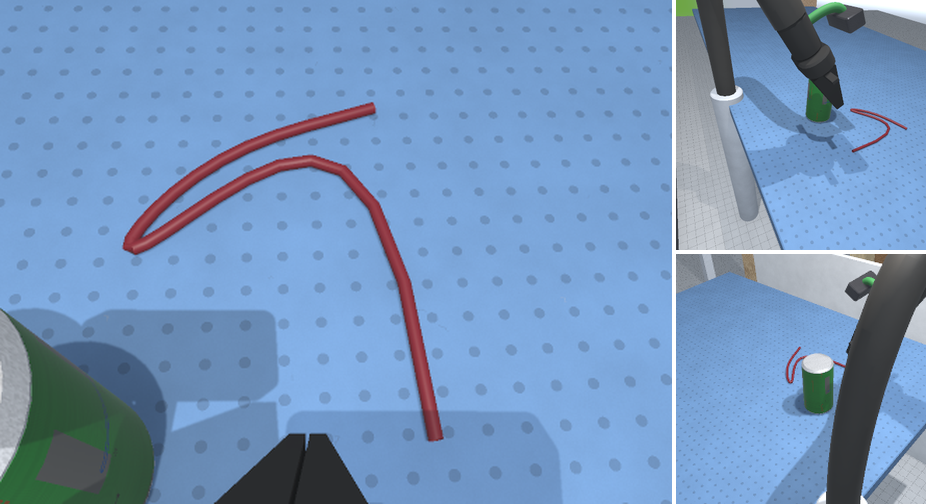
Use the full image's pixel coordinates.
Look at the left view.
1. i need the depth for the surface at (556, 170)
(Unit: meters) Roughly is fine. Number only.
0.31
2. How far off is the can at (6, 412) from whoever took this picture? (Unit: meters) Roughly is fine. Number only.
0.12
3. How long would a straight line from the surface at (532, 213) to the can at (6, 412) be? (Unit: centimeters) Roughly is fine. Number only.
25
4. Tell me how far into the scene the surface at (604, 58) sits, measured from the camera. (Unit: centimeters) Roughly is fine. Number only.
35
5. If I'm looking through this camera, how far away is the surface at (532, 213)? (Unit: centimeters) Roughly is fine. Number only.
30
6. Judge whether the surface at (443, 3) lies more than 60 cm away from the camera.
No.
